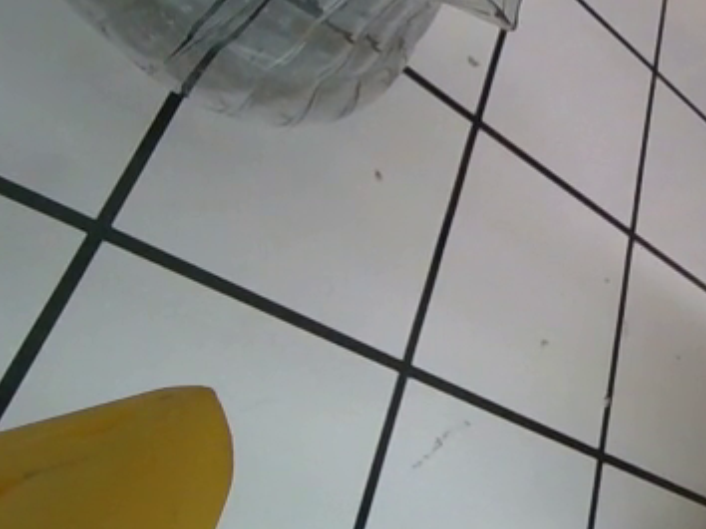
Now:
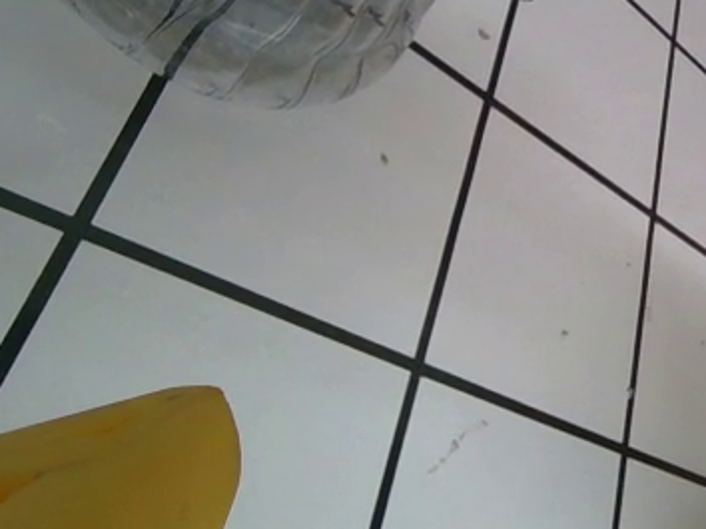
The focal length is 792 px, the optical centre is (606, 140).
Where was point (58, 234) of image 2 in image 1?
[82, 235]
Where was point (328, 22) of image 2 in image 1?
[329, 48]
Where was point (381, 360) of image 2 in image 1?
[371, 361]
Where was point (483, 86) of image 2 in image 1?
[472, 110]
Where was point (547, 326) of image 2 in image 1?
[528, 336]
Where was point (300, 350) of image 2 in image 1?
[296, 349]
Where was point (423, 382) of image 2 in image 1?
[410, 383]
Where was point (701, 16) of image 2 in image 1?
[682, 49]
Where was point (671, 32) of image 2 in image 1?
[652, 63]
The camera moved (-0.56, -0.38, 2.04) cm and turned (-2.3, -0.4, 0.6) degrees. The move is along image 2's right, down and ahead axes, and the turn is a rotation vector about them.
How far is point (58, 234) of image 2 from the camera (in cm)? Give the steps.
Same point in image 1: (82, 235)
Lens distortion: too large to triangulate
Depth ≈ 17.5 cm
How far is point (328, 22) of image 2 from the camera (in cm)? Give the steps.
Same point in image 1: (329, 48)
Lens distortion: small
Without the rotation = (329, 48) rotated by (2.3, 0.4, -0.6) degrees = (333, 19)
Disparity in x = 333 - 328 = 5 px, too small to triangulate
Depth ≈ 19.1 cm
